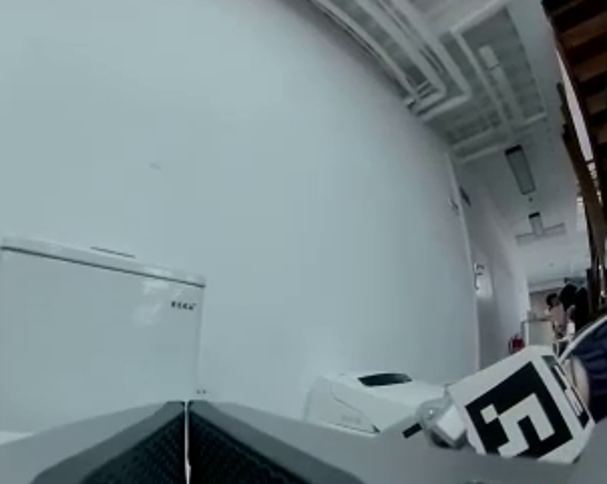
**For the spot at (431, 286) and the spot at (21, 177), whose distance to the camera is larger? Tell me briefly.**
The spot at (431, 286), I'd say.

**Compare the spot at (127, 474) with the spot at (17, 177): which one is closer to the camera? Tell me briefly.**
The spot at (127, 474), it seems.

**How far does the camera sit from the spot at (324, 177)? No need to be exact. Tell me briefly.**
It's 133 cm away.

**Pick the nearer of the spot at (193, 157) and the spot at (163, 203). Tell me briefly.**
The spot at (163, 203), by the look of it.

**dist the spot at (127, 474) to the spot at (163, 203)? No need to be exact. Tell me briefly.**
Around 76 cm, point to point.

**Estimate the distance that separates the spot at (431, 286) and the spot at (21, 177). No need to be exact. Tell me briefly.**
Roughly 205 cm in a straight line.

